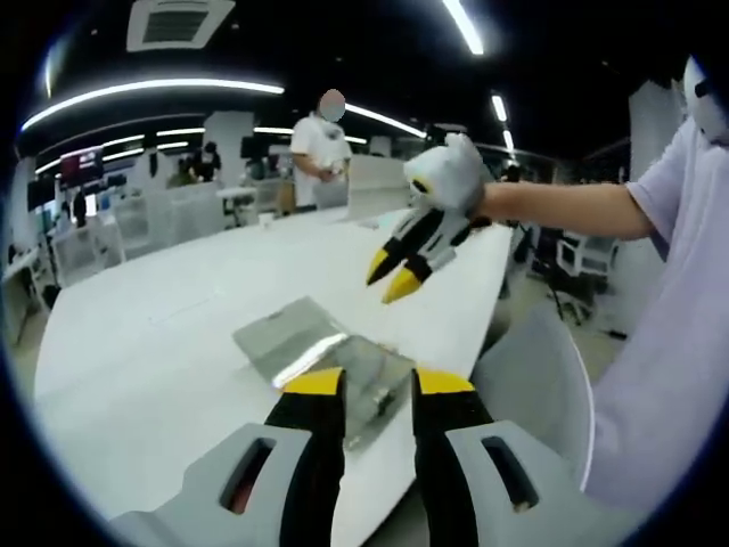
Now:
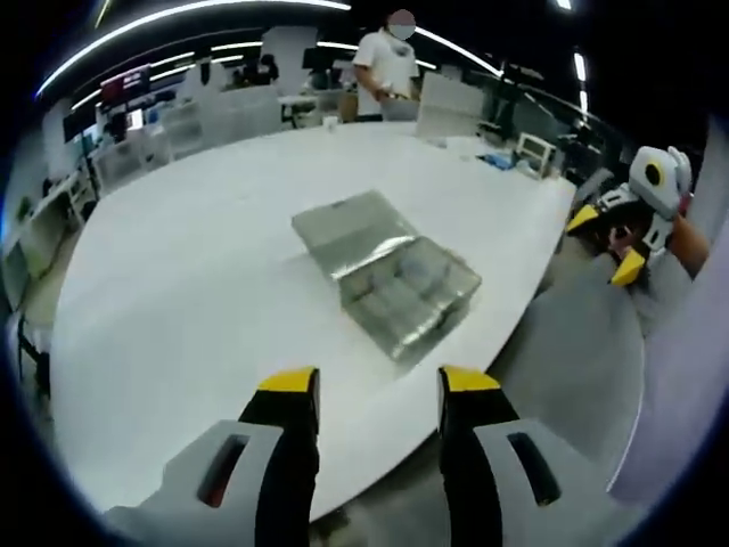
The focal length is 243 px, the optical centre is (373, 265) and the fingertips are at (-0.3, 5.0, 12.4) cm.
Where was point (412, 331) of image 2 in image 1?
[359, 421]
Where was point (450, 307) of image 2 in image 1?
[389, 394]
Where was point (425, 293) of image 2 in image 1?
[365, 385]
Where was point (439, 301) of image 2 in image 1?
[379, 389]
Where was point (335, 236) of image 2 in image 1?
[274, 345]
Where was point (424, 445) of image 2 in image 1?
[395, 511]
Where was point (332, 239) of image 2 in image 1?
[271, 349]
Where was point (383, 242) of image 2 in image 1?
[319, 344]
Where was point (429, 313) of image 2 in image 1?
[372, 402]
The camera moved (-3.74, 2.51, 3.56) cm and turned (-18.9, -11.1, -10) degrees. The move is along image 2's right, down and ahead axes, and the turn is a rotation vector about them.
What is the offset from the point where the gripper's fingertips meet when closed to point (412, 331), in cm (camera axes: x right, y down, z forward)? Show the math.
Match in image 1: (359, 421)
Lens distortion: too large to triangulate
Depth by eye: about 26.2 cm
Right of the camera: about 4.4 cm
Down from the camera: about 7.4 cm
From the fingertips = (right, down, depth) - fingertips = (4.4, 7.4, 26.2) - (-0.3, 5.0, 12.4) = (4.7, 2.4, 13.8) cm
Between the fingers? no
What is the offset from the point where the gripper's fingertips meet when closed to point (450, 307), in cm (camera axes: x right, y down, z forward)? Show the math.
Match in image 1: (389, 394)
Lens distortion: too large to triangulate
Depth by eye: about 27.4 cm
Right of the camera: about 9.1 cm
Down from the camera: about 5.0 cm
From the fingertips = (right, down, depth) - fingertips = (9.1, 5.0, 27.4) - (-0.3, 5.0, 12.4) = (9.4, 0.0, 15.0) cm
Between the fingers? no
